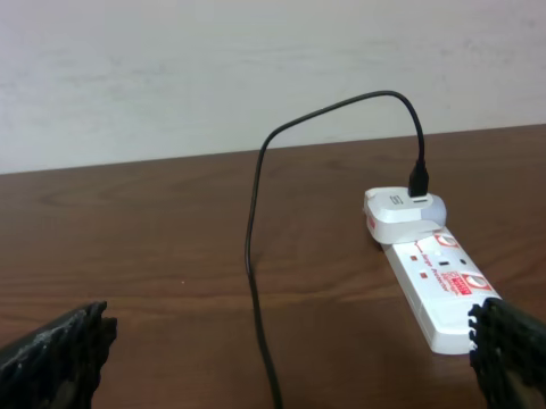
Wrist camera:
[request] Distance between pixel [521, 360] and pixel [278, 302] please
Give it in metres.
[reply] Approximately 0.263 m
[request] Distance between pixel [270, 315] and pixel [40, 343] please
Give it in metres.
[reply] Approximately 0.247 m
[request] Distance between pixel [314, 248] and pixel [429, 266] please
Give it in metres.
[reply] Approximately 0.117 m
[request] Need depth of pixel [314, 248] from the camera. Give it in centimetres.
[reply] Approximately 38.2 cm
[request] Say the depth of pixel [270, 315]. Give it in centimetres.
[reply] Approximately 31.3 cm
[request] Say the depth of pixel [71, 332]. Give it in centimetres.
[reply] Approximately 8.5 cm
